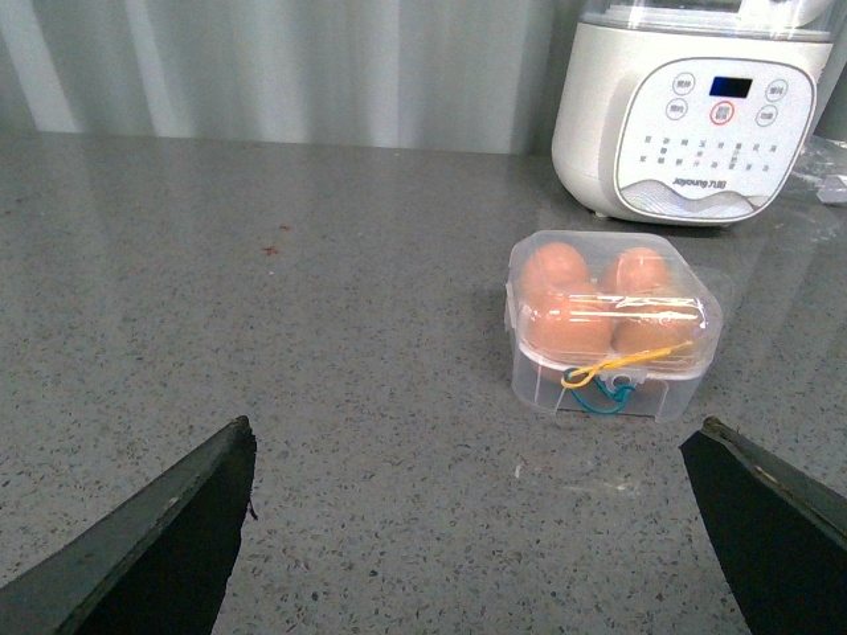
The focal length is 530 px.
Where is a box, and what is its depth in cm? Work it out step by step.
Pixel: (613, 323)
Opposite edges: (506, 316), (718, 332)
Size in pixels = sqrt((718 - 506)^2 + (332 - 316)^2) = 213 px
Real size: about 10.1 cm
Depth = focal length * real size / size in pixels = 530 * 10.1 / 213 = 25.1 cm
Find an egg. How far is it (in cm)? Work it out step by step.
Pixel: (639, 270)
Opposite edges: (606, 271), (668, 271)
Size in pixels = 668 - 606 = 62 px
Real size: about 3.2 cm
Depth = focal length * real size / size in pixels = 530 * 3.2 / 62 = 27.4 cm
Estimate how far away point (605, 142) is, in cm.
45.5
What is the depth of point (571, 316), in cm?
24.9
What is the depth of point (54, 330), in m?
0.318
